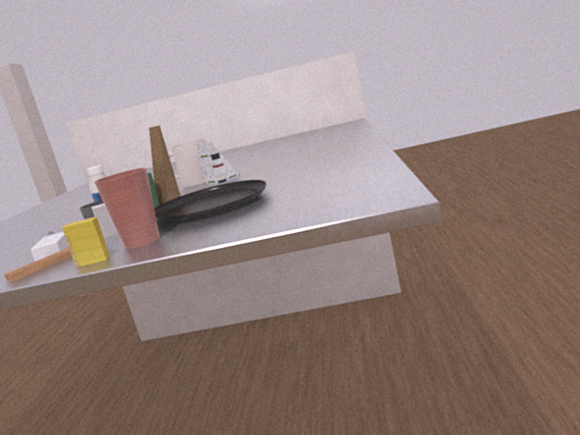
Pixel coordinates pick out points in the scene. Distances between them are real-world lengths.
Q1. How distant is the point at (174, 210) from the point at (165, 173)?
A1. ~126 mm

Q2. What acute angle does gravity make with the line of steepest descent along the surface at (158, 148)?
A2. ~14 degrees

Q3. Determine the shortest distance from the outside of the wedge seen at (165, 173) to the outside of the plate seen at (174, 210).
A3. ~42 mm

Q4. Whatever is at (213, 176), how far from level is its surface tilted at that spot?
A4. ~90 degrees

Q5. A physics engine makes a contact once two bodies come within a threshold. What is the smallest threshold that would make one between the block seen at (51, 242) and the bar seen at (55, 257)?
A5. ~5 mm

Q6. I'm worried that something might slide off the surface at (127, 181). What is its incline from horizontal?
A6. ~84 degrees

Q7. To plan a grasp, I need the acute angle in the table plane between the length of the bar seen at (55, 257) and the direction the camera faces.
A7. ~41 degrees

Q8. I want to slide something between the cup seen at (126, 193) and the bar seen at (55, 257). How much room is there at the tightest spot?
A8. ~91 mm

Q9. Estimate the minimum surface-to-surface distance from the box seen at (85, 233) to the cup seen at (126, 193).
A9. ~25 mm

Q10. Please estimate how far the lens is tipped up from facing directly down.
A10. ~76 degrees

